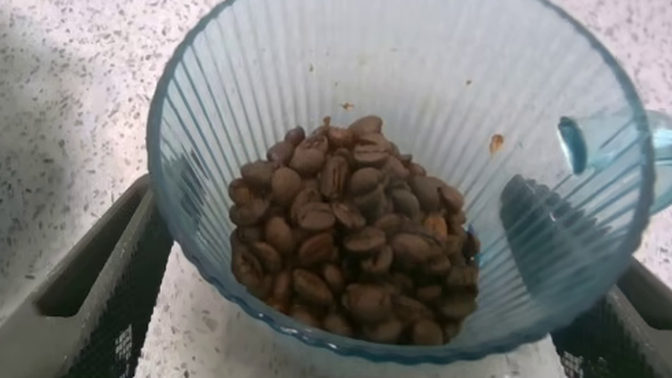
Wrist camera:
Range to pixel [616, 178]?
0.090m
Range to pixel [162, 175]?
0.086m
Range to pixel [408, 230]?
0.119m
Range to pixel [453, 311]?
0.114m
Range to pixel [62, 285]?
0.079m
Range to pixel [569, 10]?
0.261m
